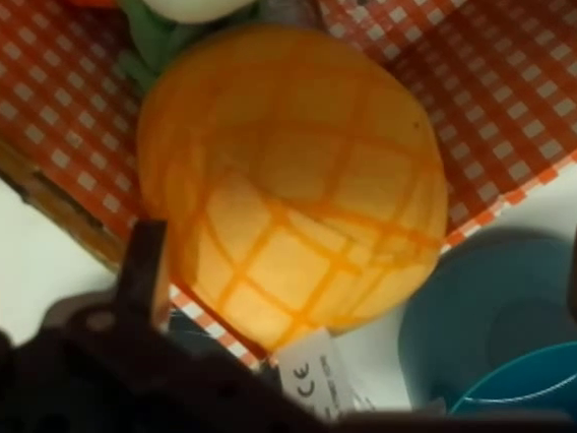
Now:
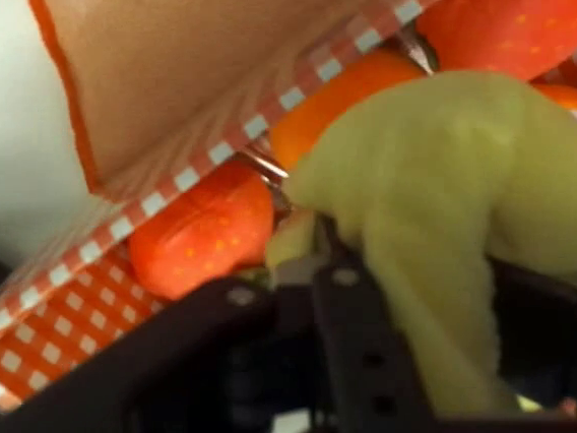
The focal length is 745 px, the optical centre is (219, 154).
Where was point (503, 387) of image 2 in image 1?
on the gripper
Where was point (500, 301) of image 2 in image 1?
on the gripper
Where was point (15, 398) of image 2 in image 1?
out of view
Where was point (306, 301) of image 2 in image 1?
on the gripper
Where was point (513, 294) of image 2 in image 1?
on the gripper
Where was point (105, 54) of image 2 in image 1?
out of view
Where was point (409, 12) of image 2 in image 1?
out of view
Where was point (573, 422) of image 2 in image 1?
on the gripper
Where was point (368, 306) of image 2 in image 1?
on the gripper
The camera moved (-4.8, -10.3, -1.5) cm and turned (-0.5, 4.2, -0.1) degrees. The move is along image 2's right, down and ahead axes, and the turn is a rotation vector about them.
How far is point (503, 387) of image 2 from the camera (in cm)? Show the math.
Same point in image 1: it moves with the camera, so can't triangulate
Estimated depth ≈ 9.7 cm
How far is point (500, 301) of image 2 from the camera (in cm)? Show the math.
Same point in image 1: it moves with the camera, so can't triangulate
Estimated depth ≈ 12.6 cm
